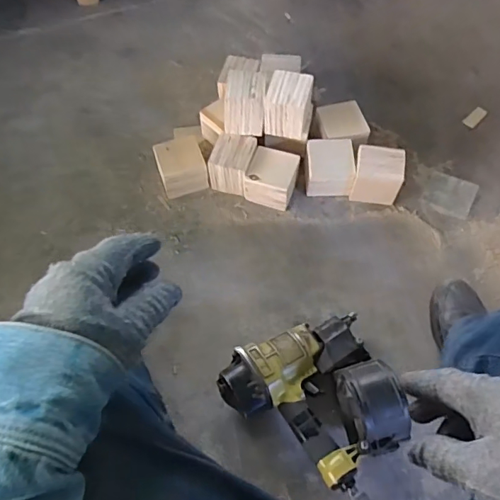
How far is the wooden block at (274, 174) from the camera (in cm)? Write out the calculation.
Edge pixels: (278, 150), (262, 205)
Actual size ≈ 12.5 cm
Size in the image = √((278 - 262)² + (205 - 150)²) = 57 px
Focal length ≈ 480 px
Depth = focal length × actual size / size in the image = 480 × 12.5 / 57 = 105.3 cm
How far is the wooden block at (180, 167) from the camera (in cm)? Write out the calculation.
Edge pixels: (173, 139), (190, 193)
Actual size ≈ 12.6 cm
Size in the image = √((190 - 173)² + (193 - 139)²) = 57 px
Depth = focal length × actual size / size in the image = 480 × 12.6 / 57 = 106.1 cm
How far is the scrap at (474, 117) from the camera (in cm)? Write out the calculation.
Edge pixels: (465, 126), (484, 109)
Actual size ≈ 6.0 cm
Size in the image = √((484 - 465)² + (126 - 109)²) = 25 px
Depth = focal length × actual size / size in the image = 480 × 6.0 / 25 = 115.2 cm
